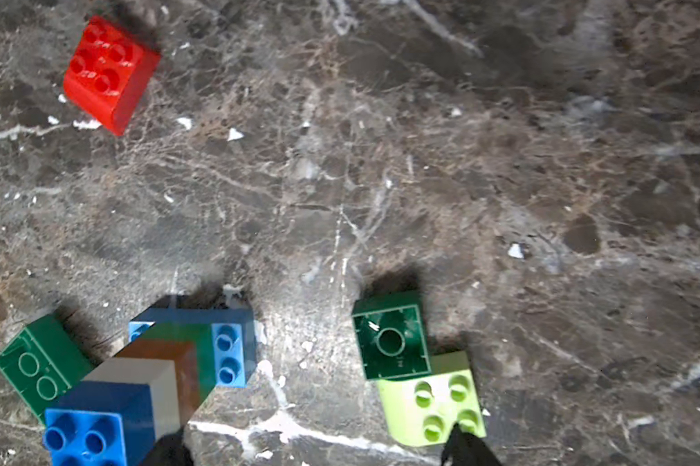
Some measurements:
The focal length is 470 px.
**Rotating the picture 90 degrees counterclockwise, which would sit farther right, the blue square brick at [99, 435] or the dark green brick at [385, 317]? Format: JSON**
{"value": "the blue square brick"}

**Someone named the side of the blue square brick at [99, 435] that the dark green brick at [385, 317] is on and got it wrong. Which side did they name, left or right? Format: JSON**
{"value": "left"}

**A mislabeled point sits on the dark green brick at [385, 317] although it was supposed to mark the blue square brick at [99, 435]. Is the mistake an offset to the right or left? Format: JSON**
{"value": "right"}

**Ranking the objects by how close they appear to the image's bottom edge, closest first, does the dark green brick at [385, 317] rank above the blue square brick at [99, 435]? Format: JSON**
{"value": "no"}

